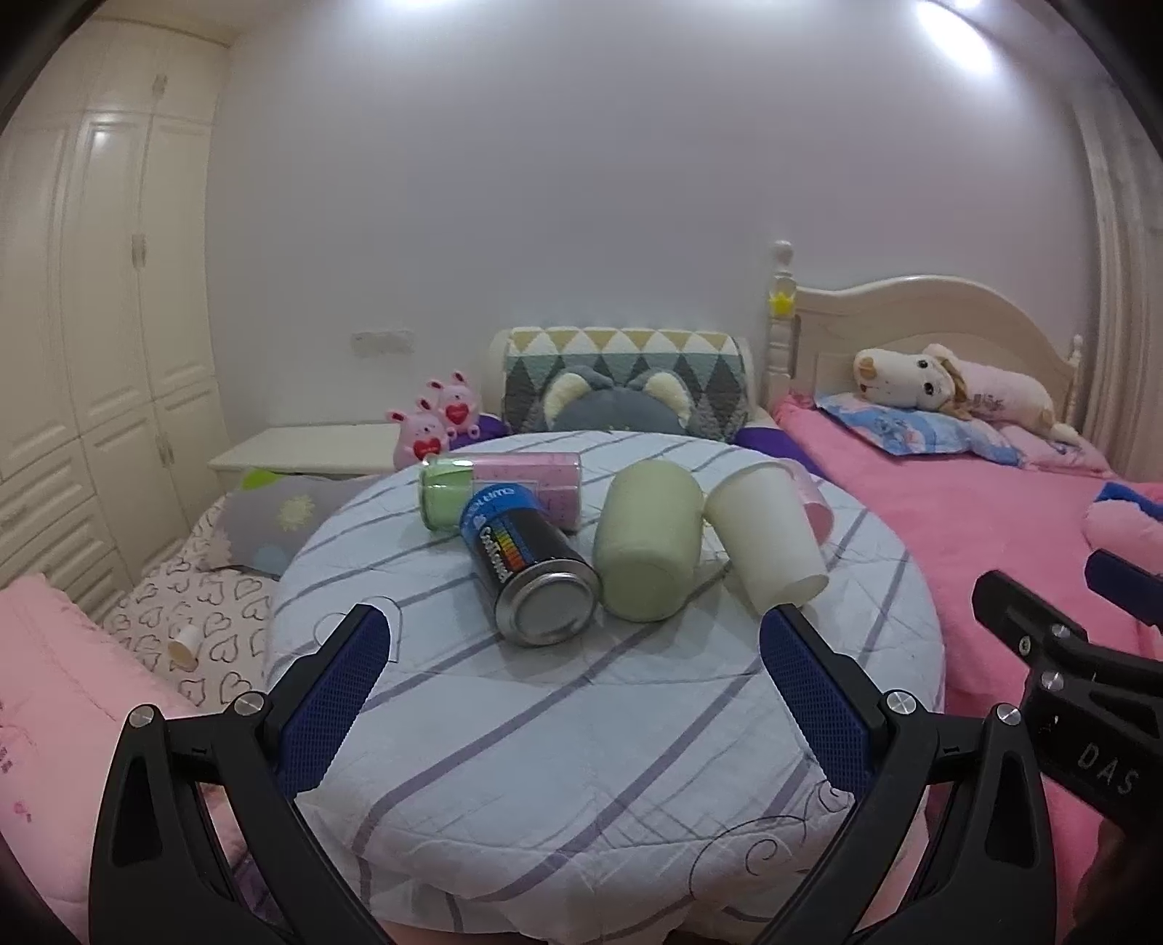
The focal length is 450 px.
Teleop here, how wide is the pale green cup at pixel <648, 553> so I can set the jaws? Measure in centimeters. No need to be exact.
I'd estimate 7 centimeters.
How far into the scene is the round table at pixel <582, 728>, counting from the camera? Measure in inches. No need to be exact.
Maybe 8 inches.
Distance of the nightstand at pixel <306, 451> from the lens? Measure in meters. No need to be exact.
Roughly 1.28 meters.
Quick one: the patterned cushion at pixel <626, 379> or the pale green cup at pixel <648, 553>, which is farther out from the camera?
The patterned cushion sits farther back.
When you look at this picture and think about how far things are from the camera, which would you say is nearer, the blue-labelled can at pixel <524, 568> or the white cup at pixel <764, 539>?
The blue-labelled can sits closer.
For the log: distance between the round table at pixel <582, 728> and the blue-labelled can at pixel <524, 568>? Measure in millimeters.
Approximately 90 millimeters.
